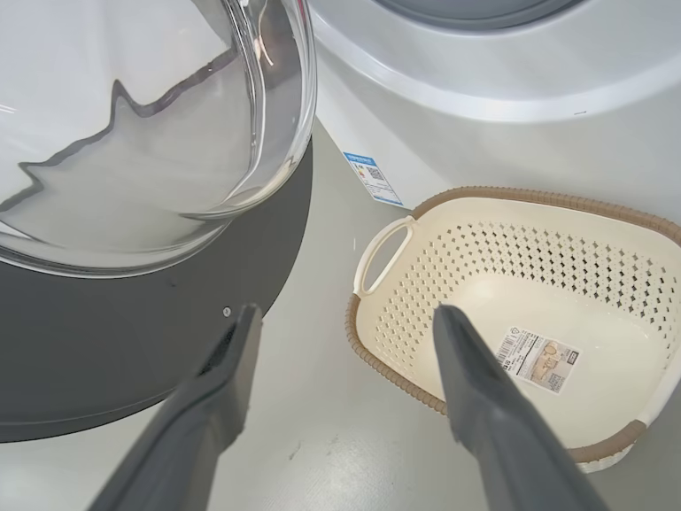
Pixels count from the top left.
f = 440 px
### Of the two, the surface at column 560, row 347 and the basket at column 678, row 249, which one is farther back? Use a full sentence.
Looking at the surface at column 560, row 347 and the basket at column 678, row 249, the one further back is the surface at column 560, row 347.

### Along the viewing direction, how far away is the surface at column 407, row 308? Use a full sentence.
In camera coordinates, the surface at column 407, row 308 has a depth of 55.0 cm.

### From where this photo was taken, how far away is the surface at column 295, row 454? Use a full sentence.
Relative to the camera, the surface at column 295, row 454 sits at a depth of 57.2 cm.

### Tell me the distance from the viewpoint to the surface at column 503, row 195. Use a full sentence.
The depth of the surface at column 503, row 195 is 47.9 cm.

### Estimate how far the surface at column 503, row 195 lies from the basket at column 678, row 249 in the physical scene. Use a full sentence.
The surface at column 503, row 195 lies at a distance from the basket at column 678, row 249 of about 17.1 cm.

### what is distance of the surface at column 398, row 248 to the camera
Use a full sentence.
The distance from the camera to the surface at column 398, row 248 is 52.1 cm.

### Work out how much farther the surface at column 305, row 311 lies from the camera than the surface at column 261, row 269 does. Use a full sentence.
The surface at column 305, row 311 sits deeper in the scene than the surface at column 261, row 269, by 33.8 cm.

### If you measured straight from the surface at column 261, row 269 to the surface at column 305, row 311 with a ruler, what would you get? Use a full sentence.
The 3D distance between the surface at column 261, row 269 and the surface at column 305, row 311 comes to 34.8 cm.

